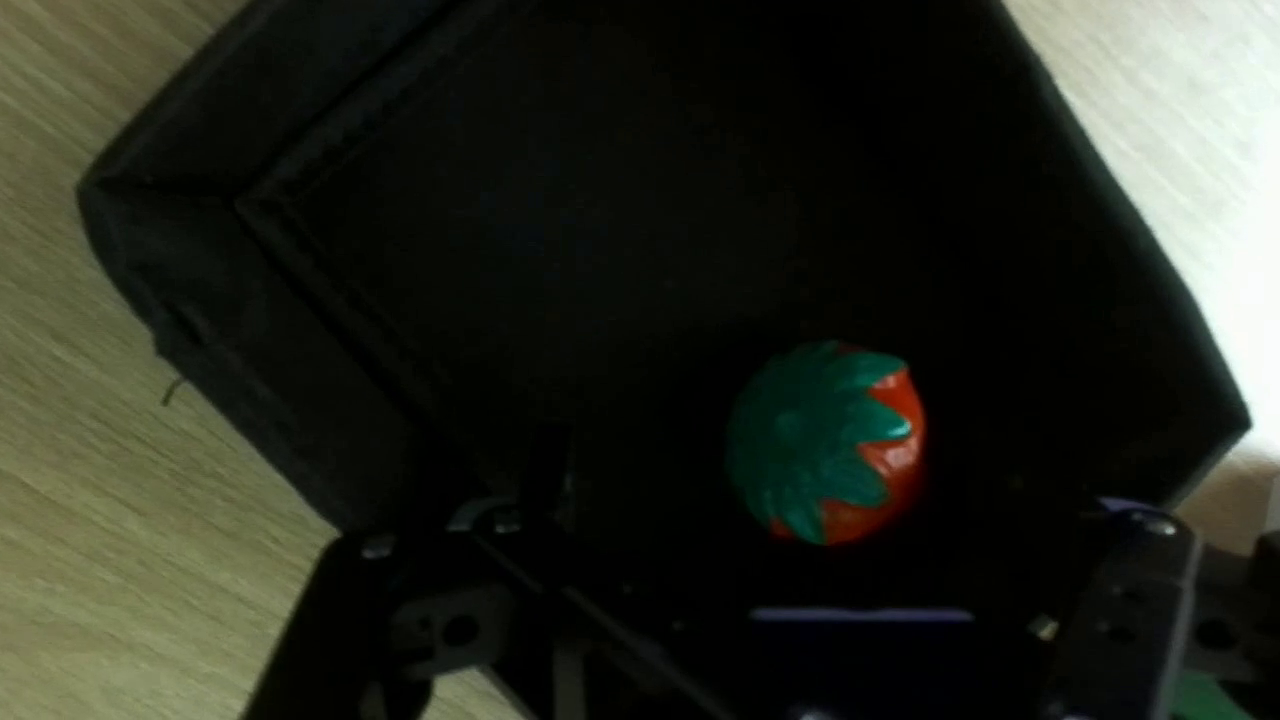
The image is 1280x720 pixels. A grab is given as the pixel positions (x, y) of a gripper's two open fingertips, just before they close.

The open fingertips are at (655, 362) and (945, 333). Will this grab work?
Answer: No

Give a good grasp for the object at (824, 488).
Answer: [[711, 530], [901, 311]]

